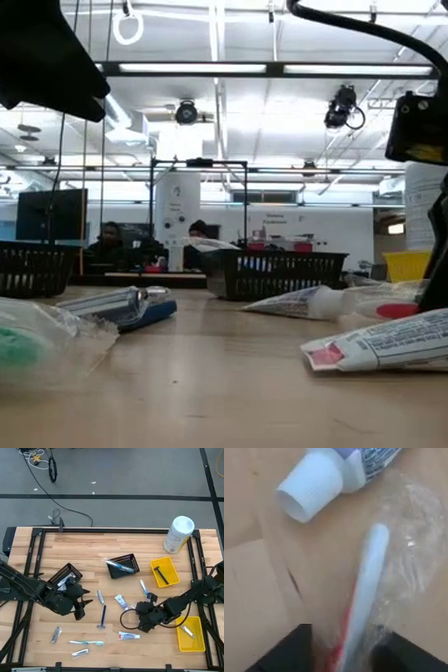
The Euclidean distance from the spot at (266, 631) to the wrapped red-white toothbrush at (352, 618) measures 3 centimeters.
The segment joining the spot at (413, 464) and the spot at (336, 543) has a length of 4 centimeters.
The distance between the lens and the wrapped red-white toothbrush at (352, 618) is 10 centimeters.
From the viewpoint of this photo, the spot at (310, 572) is 11 centimeters away.
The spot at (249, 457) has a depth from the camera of 12 centimeters.
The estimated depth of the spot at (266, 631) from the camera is 11 centimeters.
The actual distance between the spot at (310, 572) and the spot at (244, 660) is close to 4 centimeters.
